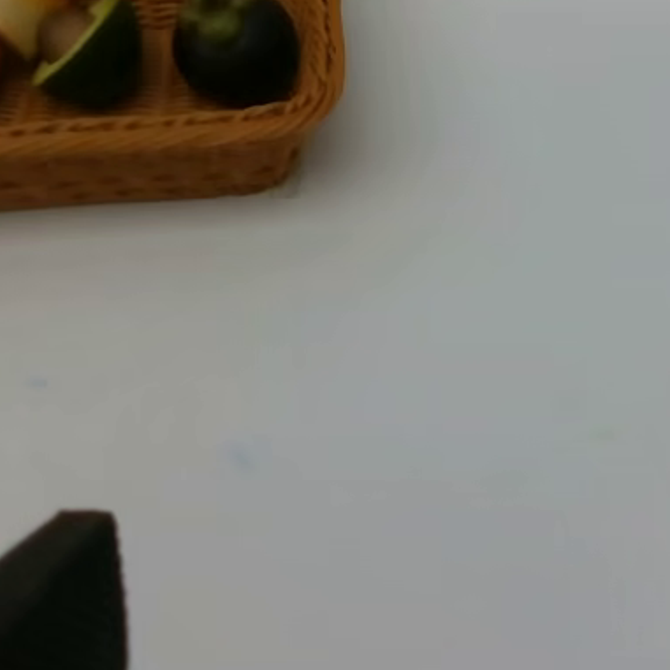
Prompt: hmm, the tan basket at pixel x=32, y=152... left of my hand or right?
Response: Left

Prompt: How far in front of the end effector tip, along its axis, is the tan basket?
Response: 14.4 inches

